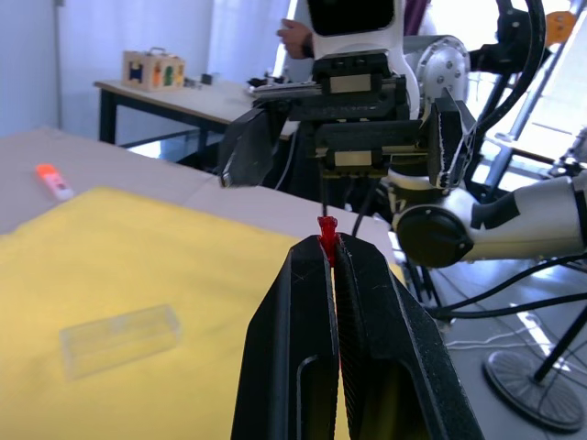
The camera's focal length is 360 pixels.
Prompt: how far away is the spot at pixel column 153, row 365 from the camera in this shot
Response: roughly 30.3 centimetres

Prompt: how far away is the spot at pixel column 238, row 139 from the camera in this shot
Response: roughly 14.5 centimetres

Prompt: how far away is the spot at pixel column 60, row 356 from the camera in this shot
Response: roughly 28.8 centimetres

Prompt: how far away is the spot at pixel column 59, row 205 from the camera in this shot
Response: roughly 49.6 centimetres

Prompt: how far away is the spot at pixel column 505, row 198 from the camera in this shot
Response: roughly 32.7 centimetres

Prompt: how far away is the spot at pixel column 437, row 265 from the camera in this shot
Response: roughly 33.9 centimetres

Prompt: How far is the spot at pixel column 64, row 357 from me, looking through this camera?
Response: roughly 28.8 centimetres

Prompt: Checking: how far is the spot at pixel column 437, row 265 from the spot at pixel column 59, row 205?
Response: roughly 48.2 centimetres

